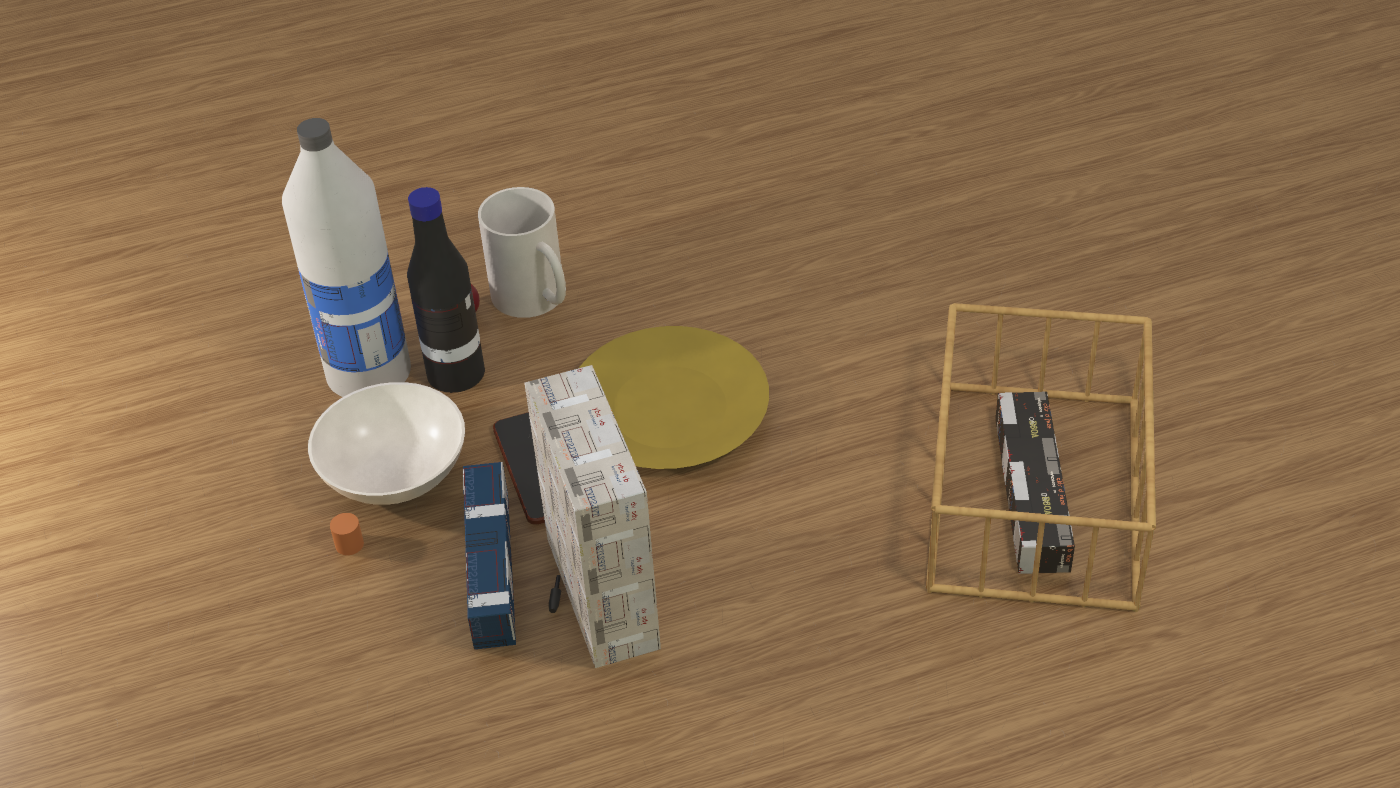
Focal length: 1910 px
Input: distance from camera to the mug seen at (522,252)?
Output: Looks like 6.4 feet.
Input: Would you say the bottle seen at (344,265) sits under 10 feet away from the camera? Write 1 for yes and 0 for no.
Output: 1
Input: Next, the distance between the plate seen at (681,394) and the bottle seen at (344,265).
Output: Estimated: 1.2 feet.
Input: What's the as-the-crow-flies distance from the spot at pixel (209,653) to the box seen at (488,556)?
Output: Roughly 0.9 feet in a straight line.
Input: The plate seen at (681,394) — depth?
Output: Approximately 6.3 feet.
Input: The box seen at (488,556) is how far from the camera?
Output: Roughly 5.7 feet.
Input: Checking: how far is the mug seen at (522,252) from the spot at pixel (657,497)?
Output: Estimated: 1.0 feet.
